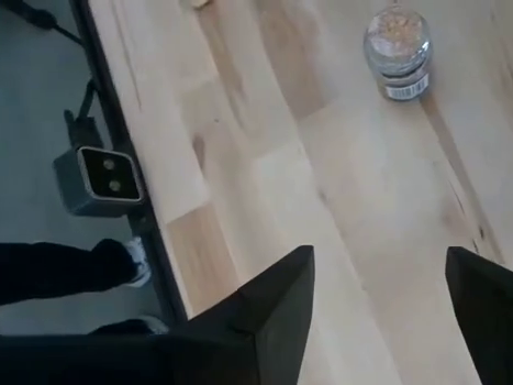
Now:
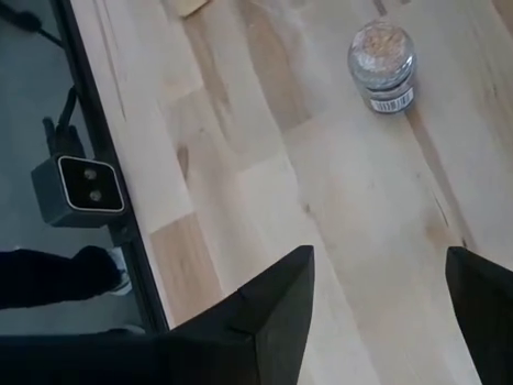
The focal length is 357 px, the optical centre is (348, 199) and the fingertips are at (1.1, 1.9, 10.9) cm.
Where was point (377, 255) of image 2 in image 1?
[393, 245]
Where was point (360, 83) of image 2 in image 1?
[376, 69]
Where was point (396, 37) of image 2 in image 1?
[412, 21]
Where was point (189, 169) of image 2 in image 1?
[205, 159]
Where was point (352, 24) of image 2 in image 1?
[366, 11]
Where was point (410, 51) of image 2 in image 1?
[426, 36]
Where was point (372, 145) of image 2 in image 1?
[387, 133]
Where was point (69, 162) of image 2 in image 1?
[89, 152]
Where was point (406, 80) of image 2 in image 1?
[422, 66]
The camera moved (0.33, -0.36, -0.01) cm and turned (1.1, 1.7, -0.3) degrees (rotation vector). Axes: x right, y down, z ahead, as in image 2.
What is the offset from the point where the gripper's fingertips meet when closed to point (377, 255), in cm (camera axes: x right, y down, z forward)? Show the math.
Match in image 1: (393, 245)
Lens distortion: small
Without the rotation = (393, 245) rotated by (-1.1, -1.7, 0.3) degrees = (382, 252)
Shift in x = 382 − 377 = 5 px, too small to triangulate
Estimated depth ≈ 24.7 cm
Right of the camera = (x − centre x) × depth ÷ focal length = (377 − 348) × 24.7 ÷ 357 = 2.0 cm
Down from the camera = (y − centre y) × depth ÷ focal length = (255 − 199) × 24.7 ÷ 357 = 3.9 cm
From the fingertips = (right, down, depth) − fingertips = (2.0, 3.9, 24.7) − (1.1, 1.9, 10.9) = (0.9, 2.0, 13.8) cm
Would closing now pinch that exact spot? no
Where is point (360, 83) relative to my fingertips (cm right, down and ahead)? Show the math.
Match in image 1: (376, 69)
Lens distortion: small
Without the rotation = (376, 69) rotated by (-1.1, -1.7, 0.3) degrees = (366, 77)
Shift in x = 366 − 360 = 6 px, too small to triangulate
Estimated depth ≈ 21.5 cm
Right of the camera = (x − centre x) × depth ÷ focal length = (360 − 348) × 21.5 ÷ 357 = 0.7 cm
Down from the camera = (y − centre y) × depth ÷ focal length = (83 − 199) × 21.5 ÷ 357 = -7.0 cm
From the fingertips = (right, down, depth) − fingertips = (0.7, -7.0, 21.5) − (1.1, 1.9, 10.9) = (-0.4, -8.9, 10.6) cm
Would closing now pinch that exact spot? no
